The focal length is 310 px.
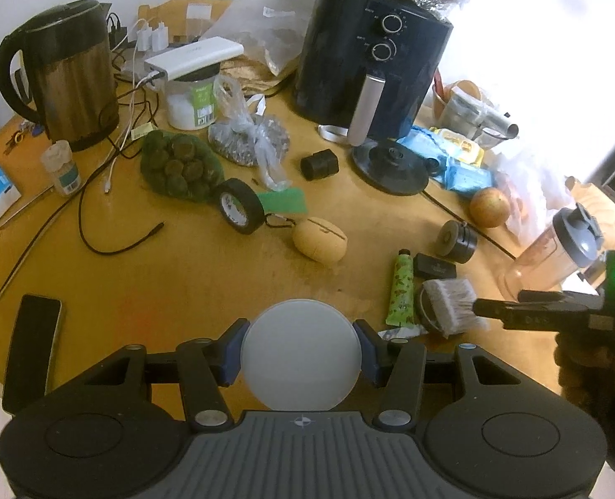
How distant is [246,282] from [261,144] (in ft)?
0.691

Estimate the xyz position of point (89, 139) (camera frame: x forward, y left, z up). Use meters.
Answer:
(0.400, 0.362, 0.185)

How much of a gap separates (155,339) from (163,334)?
0.035 feet

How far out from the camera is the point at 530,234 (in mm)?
461

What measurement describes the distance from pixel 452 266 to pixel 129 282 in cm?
41.4

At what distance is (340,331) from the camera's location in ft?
0.385

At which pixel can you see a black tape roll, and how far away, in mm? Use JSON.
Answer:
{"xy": [240, 204], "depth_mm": 347}

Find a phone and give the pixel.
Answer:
[33, 344]

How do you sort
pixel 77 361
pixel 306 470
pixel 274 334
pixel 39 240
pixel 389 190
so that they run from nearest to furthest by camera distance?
1. pixel 306 470
2. pixel 274 334
3. pixel 77 361
4. pixel 39 240
5. pixel 389 190

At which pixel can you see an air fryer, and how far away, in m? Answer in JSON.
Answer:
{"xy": [367, 48], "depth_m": 0.396}

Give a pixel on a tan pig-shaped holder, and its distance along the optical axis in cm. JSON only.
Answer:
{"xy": [319, 244], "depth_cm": 35.2}

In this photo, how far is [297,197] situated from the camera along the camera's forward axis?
1.391 ft

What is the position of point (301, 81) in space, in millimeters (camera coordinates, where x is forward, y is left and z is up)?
(504, 10, 304)

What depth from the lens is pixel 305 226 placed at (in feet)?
1.170

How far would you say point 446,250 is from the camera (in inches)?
15.72

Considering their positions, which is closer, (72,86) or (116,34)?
(72,86)

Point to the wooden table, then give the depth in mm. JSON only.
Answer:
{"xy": [179, 269], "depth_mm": 334}

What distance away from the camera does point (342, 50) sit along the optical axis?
41.2 centimetres

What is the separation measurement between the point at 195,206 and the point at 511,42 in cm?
83.8

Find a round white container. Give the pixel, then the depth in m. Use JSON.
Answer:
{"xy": [301, 354], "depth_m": 0.114}

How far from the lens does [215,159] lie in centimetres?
39.8

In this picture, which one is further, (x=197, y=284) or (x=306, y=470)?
(x=197, y=284)

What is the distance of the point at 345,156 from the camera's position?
50.3 cm
